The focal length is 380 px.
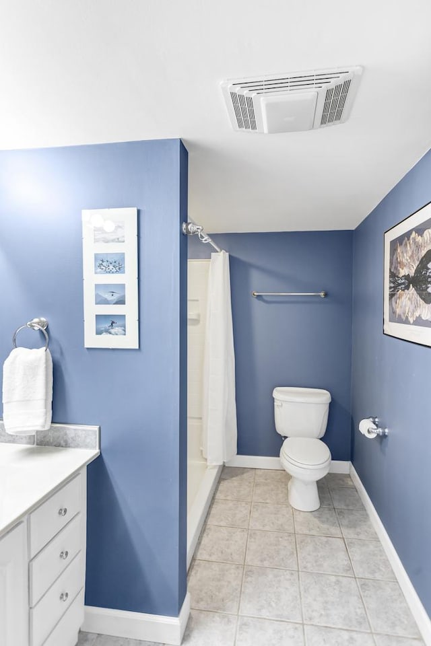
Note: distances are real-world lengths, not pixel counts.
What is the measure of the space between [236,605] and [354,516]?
47.5 inches

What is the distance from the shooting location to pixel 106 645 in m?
1.70

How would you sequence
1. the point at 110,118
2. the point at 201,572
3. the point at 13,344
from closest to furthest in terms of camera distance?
1. the point at 110,118
2. the point at 13,344
3. the point at 201,572

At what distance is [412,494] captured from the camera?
193 cm

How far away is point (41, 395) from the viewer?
67.2 inches

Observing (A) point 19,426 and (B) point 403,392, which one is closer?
(A) point 19,426

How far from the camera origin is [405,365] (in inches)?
80.8

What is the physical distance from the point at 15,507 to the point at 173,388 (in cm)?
72

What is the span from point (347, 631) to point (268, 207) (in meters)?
2.45

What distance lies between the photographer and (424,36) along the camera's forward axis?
105 cm

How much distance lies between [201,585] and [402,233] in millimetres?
2200

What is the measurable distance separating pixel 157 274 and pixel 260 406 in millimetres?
2171

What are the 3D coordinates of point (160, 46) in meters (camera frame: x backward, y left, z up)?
(-1.11, 0.16, 0.80)

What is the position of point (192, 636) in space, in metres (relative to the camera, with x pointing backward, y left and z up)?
(-1.75, 0.11, -1.44)

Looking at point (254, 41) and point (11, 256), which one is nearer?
point (254, 41)

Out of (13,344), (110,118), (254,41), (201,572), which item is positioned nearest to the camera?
(254,41)

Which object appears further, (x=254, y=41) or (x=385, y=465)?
(x=385, y=465)

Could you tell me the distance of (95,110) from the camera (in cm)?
144

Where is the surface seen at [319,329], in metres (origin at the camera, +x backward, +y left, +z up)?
(-3.41, -0.93, -0.06)

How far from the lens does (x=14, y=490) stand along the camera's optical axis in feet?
4.53

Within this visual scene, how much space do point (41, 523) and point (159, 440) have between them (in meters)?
0.54

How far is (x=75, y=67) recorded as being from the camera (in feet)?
3.96

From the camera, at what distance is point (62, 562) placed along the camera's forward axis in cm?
151
